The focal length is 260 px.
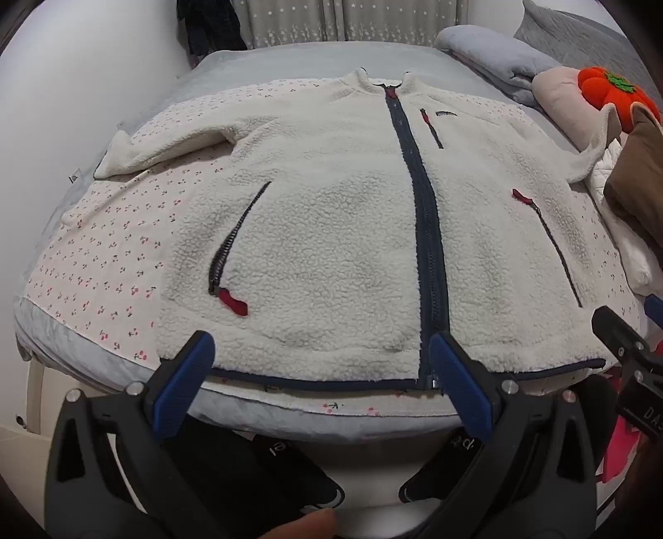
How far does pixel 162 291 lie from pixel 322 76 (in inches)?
28.58

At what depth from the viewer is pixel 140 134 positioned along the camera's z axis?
53.4 cm

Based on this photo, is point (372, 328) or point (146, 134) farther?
point (146, 134)

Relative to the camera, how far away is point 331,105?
431 millimetres

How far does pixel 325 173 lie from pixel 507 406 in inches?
11.35

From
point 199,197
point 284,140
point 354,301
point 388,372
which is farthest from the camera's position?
point 284,140

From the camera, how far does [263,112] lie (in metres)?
0.406

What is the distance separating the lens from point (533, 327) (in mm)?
181

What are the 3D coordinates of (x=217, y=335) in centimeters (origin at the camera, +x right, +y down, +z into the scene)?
(-9.2, 6.4, 20.9)

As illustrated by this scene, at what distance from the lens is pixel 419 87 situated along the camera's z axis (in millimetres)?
451

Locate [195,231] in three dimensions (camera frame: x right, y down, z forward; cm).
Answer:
(-13.6, -3.4, 25.2)

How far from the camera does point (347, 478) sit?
0.467 meters

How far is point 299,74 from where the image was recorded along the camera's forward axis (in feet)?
2.122

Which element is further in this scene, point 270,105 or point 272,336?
point 270,105

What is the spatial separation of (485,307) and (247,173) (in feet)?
1.012

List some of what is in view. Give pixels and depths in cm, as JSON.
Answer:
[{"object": "cream fleece jacket", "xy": [332, 232], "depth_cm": 25.4}, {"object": "cherry-print sheet", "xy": [104, 265], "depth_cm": 28.0}]

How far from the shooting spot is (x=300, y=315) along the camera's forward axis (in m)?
0.219

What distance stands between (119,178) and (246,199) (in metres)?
0.373
